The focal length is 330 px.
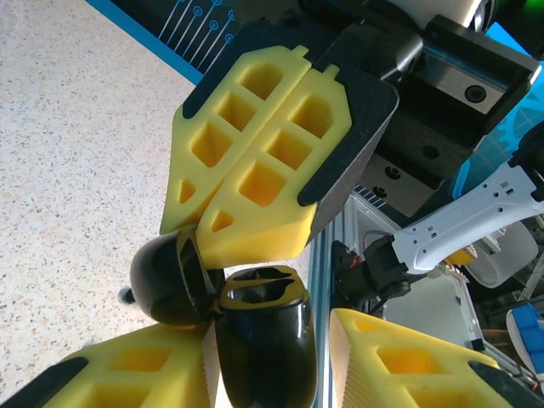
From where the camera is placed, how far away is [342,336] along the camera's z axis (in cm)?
7.6

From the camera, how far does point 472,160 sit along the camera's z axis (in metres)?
0.748

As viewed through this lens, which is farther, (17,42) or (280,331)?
(17,42)

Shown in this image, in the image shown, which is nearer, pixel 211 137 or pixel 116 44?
pixel 211 137

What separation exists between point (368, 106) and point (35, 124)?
43.8 centimetres

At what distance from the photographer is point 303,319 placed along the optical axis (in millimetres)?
73

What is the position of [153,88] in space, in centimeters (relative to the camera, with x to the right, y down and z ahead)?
(-20.1, -19.5, 55.9)

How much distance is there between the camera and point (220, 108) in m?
0.095

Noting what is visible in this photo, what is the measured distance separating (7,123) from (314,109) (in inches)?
16.58

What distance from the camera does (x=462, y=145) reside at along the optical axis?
4.23 inches

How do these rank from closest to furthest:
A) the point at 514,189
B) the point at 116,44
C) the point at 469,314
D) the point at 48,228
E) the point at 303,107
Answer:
the point at 303,107
the point at 48,228
the point at 514,189
the point at 116,44
the point at 469,314

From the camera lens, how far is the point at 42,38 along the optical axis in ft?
1.520

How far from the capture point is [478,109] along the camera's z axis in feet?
0.333

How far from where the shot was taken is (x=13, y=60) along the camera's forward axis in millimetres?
415

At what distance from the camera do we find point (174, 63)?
654 millimetres

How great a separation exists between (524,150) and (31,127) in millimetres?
570

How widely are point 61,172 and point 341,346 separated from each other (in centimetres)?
40.5

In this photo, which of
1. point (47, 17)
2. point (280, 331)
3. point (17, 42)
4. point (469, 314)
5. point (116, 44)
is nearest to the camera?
point (280, 331)

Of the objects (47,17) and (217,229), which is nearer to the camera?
(217,229)

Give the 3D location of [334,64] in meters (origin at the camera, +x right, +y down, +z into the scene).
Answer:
(0.017, -0.039, 0.092)

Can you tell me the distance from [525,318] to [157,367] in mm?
3082

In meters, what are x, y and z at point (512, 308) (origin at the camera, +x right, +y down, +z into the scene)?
(1.913, 0.840, 2.607)

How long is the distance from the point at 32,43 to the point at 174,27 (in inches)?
10.56
